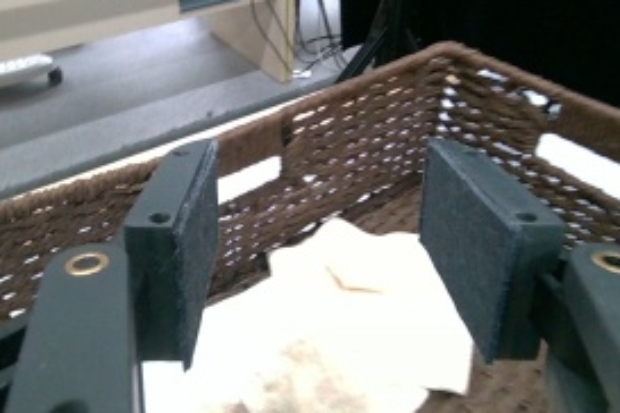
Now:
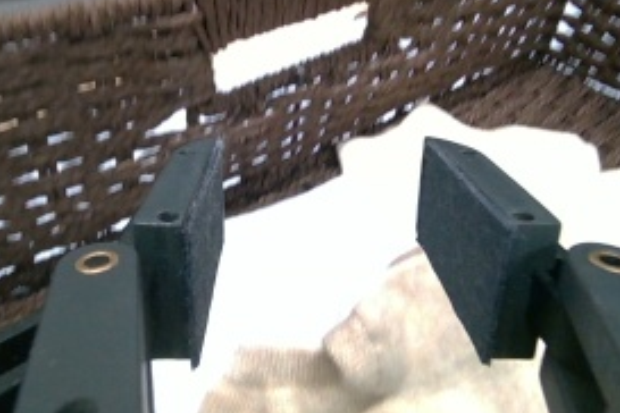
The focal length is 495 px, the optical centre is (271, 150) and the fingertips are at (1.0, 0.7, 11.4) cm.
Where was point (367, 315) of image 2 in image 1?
[264, 373]
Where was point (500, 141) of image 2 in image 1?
[387, 244]
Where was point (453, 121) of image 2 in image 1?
[355, 229]
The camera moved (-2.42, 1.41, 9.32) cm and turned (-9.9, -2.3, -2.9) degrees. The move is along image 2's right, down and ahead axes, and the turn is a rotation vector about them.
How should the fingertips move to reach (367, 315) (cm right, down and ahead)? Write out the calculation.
In image 1: (264, 373)
Lens distortion: small
Corrected for the turn = (264, 373) rotated by (9.9, 2.3, 2.9) degrees = (275, 277)
Shift in x = 275 − 367 = -92 px
Pixels from centre = 275 − 271 = 4 px
Depth = (focal length × move right − pixels from centre × move ahead) / shift = (495 × (-2.42) − 4 × 9.32) / (-92) = (-1197.9 − 37.28) / (-92) = -1235.18 / (-92) = 13.4 cm
Right of the camera = (x − centre x) × depth / focal length = (367 − 271) × 13.4 / 495 = 2.6 cm
Down from the camera = (y − centre y) × depth / focal length = (315 − 150) × 13.4 / 495 = 4.5 cm
Offset = (right, down, depth) − fingertips = (2.6, 4.5, 13.4) − (1.0, 0.7, 11.4) = (1.6, 3.8, 2.0) cm
Would the fingertips close on that exact spot? no
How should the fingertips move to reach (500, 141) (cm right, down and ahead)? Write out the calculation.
In image 1: (387, 244)
Lens distortion: small
Corrected for the turn = (387, 244) rotated by (9.9, 2.3, 2.9) degrees = (403, 164)
Shift in x = 403 − 500 = -97 px
Pixels from centre = 403 − 271 = 132 px
Depth = (focal length × move right − pixels from centre × move ahead) / shift = (495 × (-2.42) − 132 × 9.32) / (-97) = (-1197.9 − 1230.24) / (-97) = -2428.14 / (-97) = 25.0 cm
Right of the camera = (x − centre x) × depth / focal length = (500 − 271) × 25.0 / 495 = 11.6 cm
Down from the camera = (y − centre y) × depth / focal length = (141 − 150) × 25.0 / 495 = -0.5 cm
Offset = (right, down, depth) − fingertips = (11.6, -0.5, 25.0) − (1.0, 0.7, 11.4) = (10.6, -1.2, 13.6) cm
Would the fingertips close on that exact spot? no
